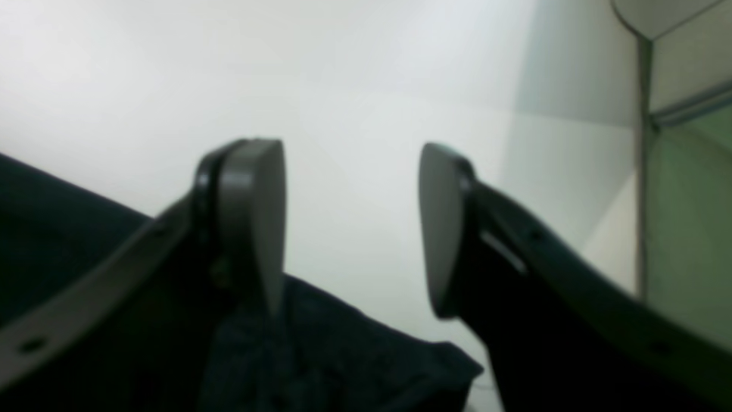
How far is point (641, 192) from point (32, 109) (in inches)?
18.93

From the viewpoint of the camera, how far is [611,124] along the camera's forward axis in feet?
1.36

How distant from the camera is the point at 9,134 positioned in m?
0.19

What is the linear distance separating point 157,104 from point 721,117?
625 mm

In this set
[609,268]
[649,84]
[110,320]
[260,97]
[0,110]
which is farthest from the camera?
[649,84]

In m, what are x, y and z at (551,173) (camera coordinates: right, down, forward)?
(0.156, -0.027, 0.356)

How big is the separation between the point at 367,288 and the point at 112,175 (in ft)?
0.50

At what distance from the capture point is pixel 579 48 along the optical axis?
41.9cm

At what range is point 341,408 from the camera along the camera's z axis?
0.704 feet

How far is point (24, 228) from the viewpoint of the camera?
173 millimetres

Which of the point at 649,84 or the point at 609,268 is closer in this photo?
the point at 609,268

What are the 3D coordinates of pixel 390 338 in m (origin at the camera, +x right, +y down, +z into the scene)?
(0.014, 0.076, 0.239)

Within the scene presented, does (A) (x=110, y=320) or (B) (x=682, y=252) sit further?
(B) (x=682, y=252)

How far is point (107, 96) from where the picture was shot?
0.21 meters

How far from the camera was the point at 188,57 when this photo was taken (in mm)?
235

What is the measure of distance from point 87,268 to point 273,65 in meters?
0.15

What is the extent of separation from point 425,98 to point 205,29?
157 millimetres

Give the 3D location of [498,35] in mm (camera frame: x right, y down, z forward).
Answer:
(115, -149, 366)

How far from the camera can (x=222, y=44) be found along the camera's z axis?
0.25 meters

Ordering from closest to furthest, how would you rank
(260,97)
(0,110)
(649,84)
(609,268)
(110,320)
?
(110,320) → (0,110) → (260,97) → (609,268) → (649,84)

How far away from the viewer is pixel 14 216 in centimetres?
17.2

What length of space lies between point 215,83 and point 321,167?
7.9cm

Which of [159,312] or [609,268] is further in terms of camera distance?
[609,268]
